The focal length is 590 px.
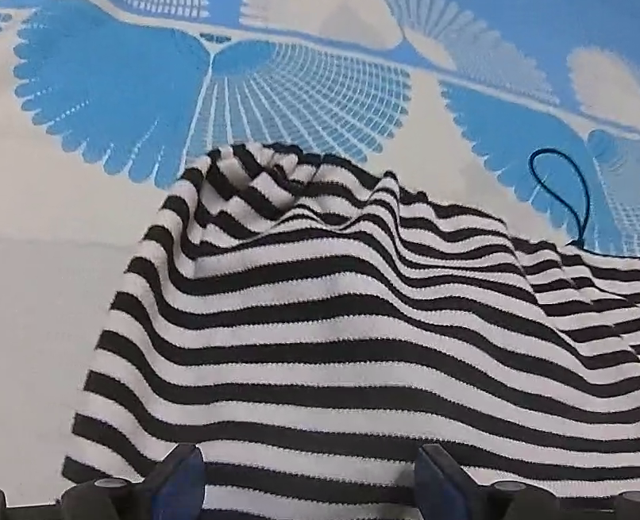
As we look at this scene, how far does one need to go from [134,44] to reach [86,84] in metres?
0.047

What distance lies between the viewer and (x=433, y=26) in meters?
0.442

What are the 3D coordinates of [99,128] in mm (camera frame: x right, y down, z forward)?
(-109, -67, 271)

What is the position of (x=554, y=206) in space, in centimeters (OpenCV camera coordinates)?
(14.4, -3.5, 33.9)

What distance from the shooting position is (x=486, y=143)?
35.8 centimetres

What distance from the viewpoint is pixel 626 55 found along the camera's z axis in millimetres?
555

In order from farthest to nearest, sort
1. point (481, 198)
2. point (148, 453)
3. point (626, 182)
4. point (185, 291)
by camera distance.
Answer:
1. point (626, 182)
2. point (481, 198)
3. point (185, 291)
4. point (148, 453)

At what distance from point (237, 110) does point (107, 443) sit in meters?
0.199

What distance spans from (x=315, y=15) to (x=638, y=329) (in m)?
0.298

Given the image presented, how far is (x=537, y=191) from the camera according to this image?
1.127 ft

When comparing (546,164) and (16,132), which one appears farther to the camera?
(546,164)

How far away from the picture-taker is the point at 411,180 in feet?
1.013

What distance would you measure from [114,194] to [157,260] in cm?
6.8

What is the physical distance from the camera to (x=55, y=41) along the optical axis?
303mm

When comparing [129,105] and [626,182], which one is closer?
[129,105]

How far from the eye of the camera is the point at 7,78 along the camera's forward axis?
276mm

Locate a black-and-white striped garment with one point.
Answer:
(409, 340)

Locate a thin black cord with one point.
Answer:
(564, 198)

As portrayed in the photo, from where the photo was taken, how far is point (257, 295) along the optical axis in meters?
0.205
